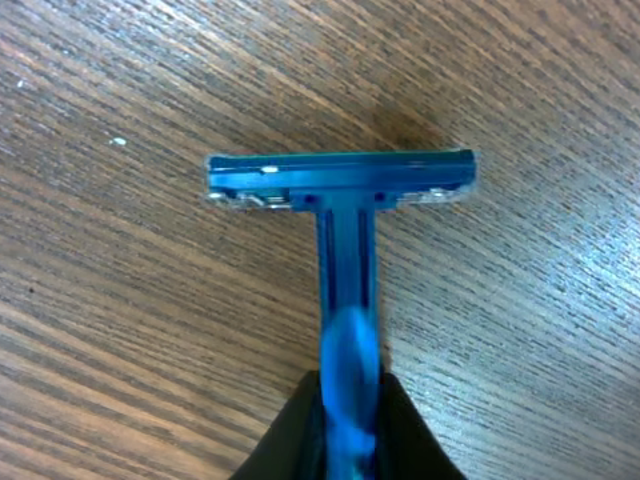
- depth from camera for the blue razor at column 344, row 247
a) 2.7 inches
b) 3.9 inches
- a) 2.7 inches
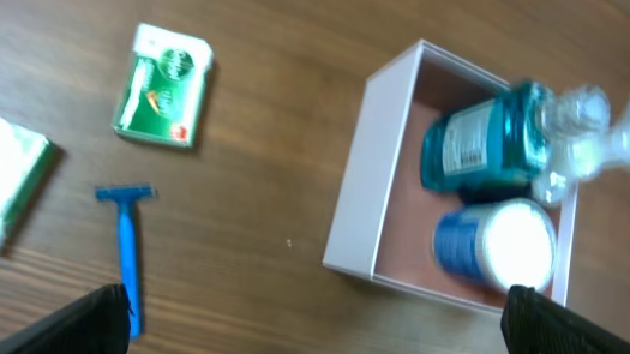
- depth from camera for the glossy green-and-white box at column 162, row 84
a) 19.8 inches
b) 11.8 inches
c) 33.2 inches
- b) 11.8 inches
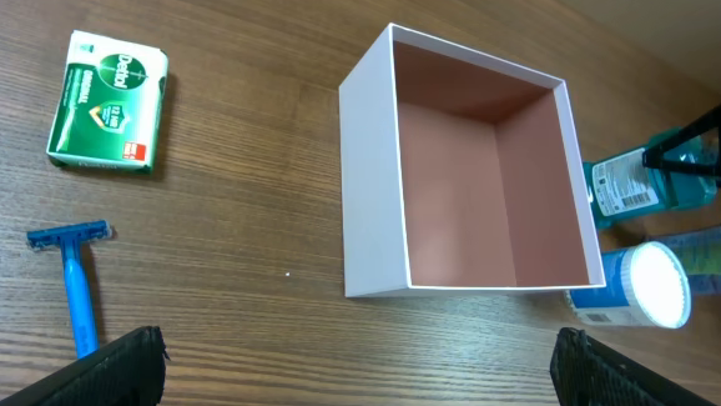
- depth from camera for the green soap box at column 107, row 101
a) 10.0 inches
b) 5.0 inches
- a) 10.0 inches
